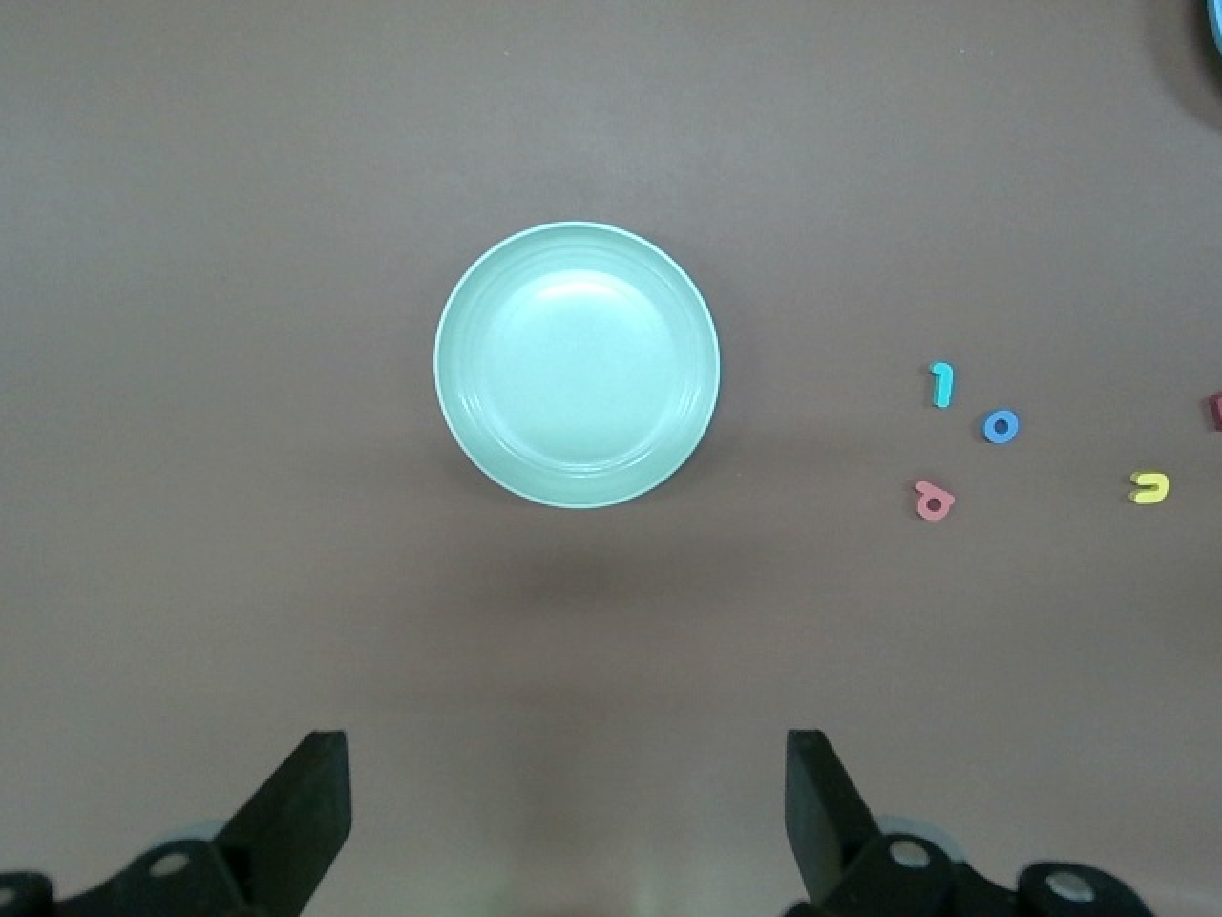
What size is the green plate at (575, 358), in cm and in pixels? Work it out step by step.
Physical size ≈ 19.7 cm
Edge pixels: (576, 222), (576, 507)
Size in pixels = 507 - 222 = 285 px
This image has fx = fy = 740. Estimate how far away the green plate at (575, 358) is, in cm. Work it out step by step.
Depth = focal length * physical size / size in pixels = 740 * 19.7 / 285 = 51.2 cm
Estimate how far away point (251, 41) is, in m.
0.486
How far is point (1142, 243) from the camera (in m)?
0.514
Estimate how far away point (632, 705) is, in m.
0.598
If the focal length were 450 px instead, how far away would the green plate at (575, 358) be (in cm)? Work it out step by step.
Depth = focal length * physical size / size in pixels = 450 * 19.7 / 285 = 31.1 cm
